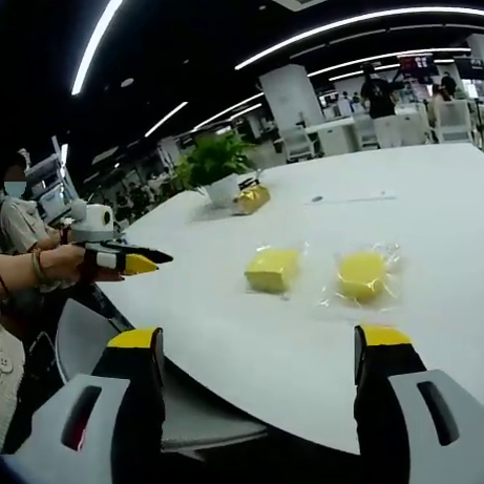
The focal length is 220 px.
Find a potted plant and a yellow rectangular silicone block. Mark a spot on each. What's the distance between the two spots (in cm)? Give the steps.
Potted plant: pixel (217, 160), depth ≈ 87.6 cm
Yellow rectangular silicone block: pixel (271, 272), depth ≈ 37.9 cm
Difference across the image ≈ 41.4 cm
Depth difference = 87.6 - 37.9 = 49.7 cm
Straight-line distance = sqrt(difference across the image^2 + depth difference^2) = sqrt(41.4^2 + 49.7^2) = 64.7 cm
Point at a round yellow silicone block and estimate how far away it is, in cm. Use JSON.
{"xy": [362, 270], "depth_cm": 29.7}
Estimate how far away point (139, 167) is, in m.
5.007
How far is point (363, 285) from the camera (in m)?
0.279
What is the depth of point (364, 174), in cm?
72.9
